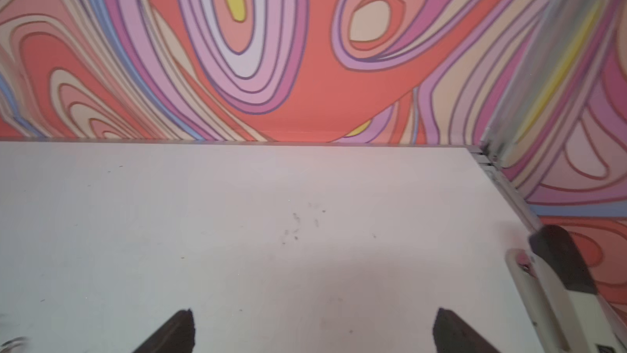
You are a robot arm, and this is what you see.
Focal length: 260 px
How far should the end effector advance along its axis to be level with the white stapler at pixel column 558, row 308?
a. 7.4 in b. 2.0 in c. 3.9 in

c.

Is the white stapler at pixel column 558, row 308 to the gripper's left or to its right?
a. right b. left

a.

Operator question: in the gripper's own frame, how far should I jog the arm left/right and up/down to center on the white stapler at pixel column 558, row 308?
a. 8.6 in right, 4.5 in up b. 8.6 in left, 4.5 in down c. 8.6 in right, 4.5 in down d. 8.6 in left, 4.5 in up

c.

